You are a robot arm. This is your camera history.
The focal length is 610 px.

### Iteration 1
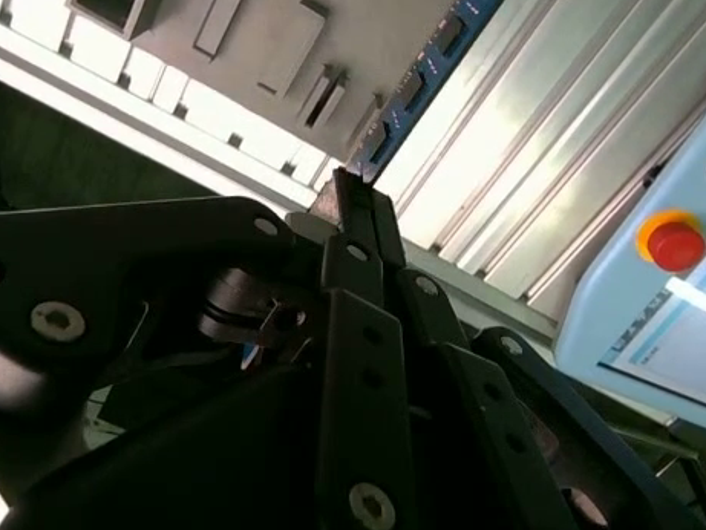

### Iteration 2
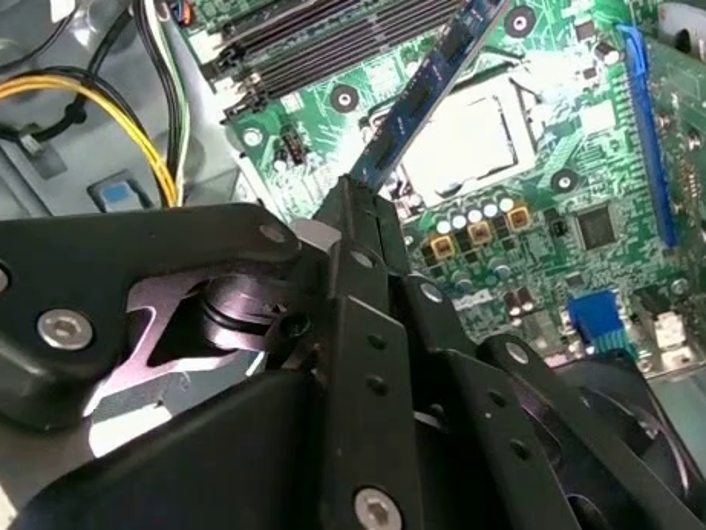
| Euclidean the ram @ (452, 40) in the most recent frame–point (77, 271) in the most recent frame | 12.7 centimetres. |
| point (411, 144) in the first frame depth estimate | 39.4 centimetres. |
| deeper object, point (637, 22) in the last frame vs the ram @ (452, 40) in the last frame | Point (637, 22) in the last frame. |
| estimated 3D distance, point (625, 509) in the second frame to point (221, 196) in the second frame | 23.0 centimetres. |
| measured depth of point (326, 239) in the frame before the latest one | 12.2 centimetres. |
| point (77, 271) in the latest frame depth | 7.9 centimetres. |
